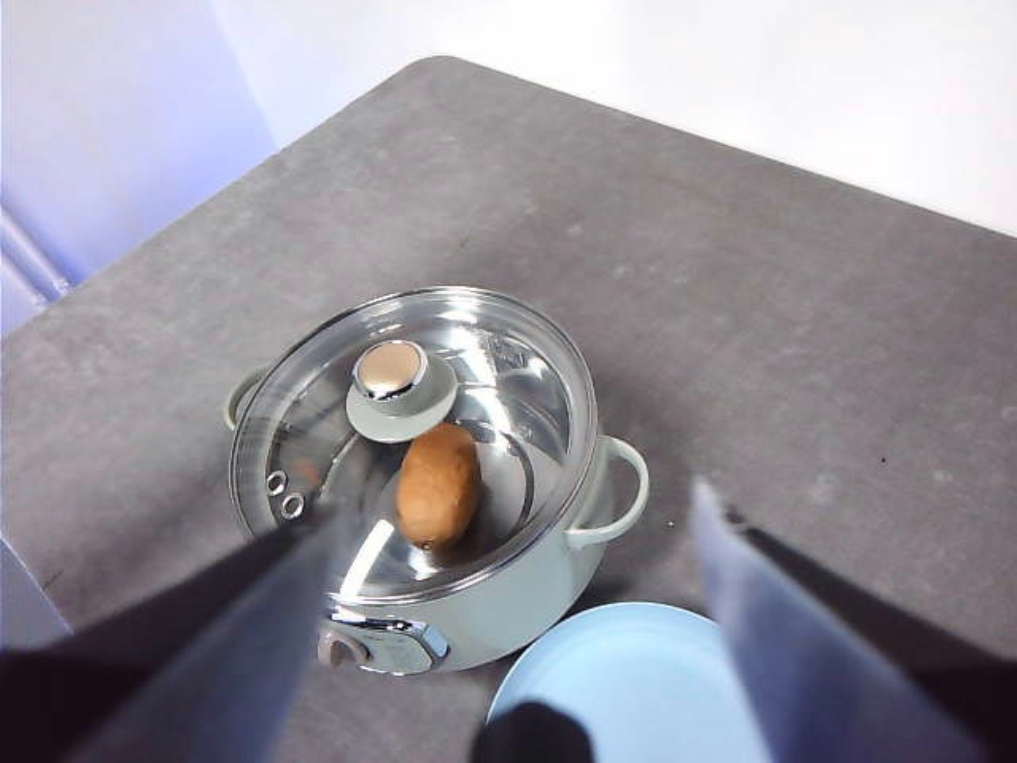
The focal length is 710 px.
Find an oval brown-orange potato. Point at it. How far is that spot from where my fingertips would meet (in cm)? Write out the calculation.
Where the fingertips would meet: pixel (520, 517), depth: about 13.4 cm
Oval brown-orange potato: pixel (439, 477), depth: about 47.2 cm
Ahead = object depth - fingertip depth = 47.2 - 13.4 = 33.8 cm
Right of the fingertips: about -5.4 cm
Down from the fingertips: about 3.9 cm
Distance = sqrt(ahead^2 + right^2 + down^2) = sqrt(33.8^2 + (-5.4)^2 + 3.9^2) = 34.5 cm
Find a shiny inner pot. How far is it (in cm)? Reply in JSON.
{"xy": [305, 464], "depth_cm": 52.4}
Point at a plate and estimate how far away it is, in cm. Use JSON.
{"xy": [641, 671], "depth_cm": 47.5}
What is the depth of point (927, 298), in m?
0.64
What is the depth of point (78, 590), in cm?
57.6
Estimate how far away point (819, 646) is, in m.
0.09
